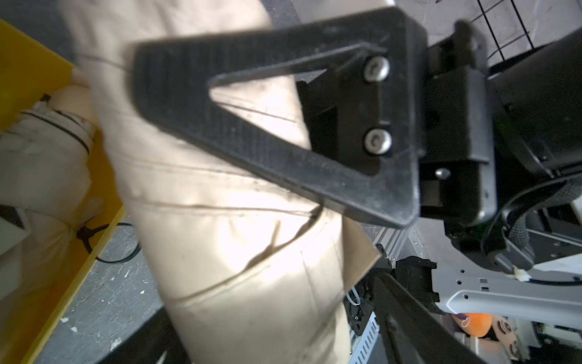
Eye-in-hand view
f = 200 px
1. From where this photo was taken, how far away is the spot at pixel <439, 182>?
Looks like 6.9 cm.
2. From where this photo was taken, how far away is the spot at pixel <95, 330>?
Looks like 20.5 cm.
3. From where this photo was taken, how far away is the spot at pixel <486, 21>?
Looks like 43.5 cm.
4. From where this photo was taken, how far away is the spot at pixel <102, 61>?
Looks like 4.1 cm.
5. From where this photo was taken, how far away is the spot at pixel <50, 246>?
Looks like 12.3 cm.
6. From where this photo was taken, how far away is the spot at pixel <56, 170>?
Looks like 13.2 cm.
